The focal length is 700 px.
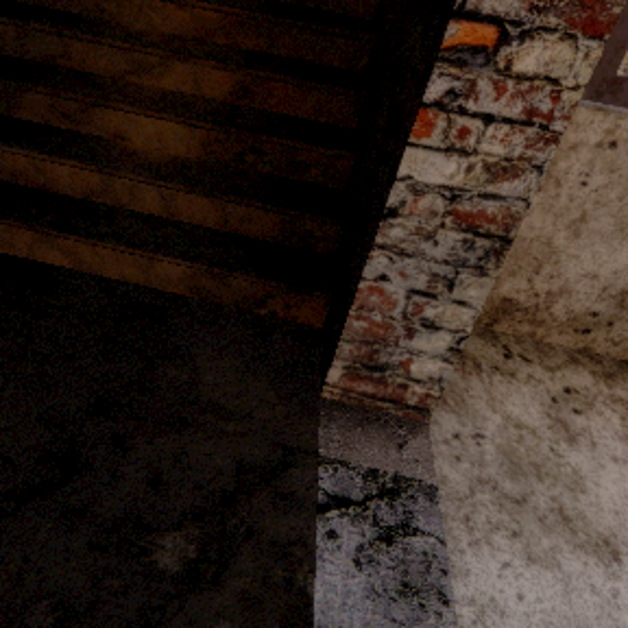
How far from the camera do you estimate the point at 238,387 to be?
1.97 metres

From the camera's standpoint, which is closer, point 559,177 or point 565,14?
point 565,14

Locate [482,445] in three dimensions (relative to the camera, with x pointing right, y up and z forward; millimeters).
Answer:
(432, -333, 2073)

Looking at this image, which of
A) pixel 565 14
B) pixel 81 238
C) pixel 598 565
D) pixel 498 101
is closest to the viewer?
pixel 565 14

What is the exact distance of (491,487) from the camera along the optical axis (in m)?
1.97

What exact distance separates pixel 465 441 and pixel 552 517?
262 mm

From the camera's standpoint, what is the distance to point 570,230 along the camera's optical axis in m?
2.27

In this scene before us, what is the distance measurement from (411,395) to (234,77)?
1217 millimetres

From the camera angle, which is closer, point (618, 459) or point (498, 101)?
point (498, 101)

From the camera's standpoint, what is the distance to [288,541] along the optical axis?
1.65 m

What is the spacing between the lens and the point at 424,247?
1.72 metres

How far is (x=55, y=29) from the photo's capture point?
7.31 feet

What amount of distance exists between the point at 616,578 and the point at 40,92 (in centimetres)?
211

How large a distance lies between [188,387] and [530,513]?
90 cm

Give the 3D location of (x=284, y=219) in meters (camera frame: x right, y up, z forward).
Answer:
(-0.11, 0.32, 2.25)

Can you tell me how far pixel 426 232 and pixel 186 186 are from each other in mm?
844

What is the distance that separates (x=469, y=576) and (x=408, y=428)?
404mm

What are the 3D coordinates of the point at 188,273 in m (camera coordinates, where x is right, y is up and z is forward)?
(-0.40, 0.13, 2.15)

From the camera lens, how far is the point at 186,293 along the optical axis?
220 cm

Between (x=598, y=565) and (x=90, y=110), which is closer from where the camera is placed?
(x=598, y=565)

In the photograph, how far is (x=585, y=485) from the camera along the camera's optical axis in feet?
6.78

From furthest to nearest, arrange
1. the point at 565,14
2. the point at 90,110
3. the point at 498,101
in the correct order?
the point at 90,110 > the point at 498,101 > the point at 565,14

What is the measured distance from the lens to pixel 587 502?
79.6 inches
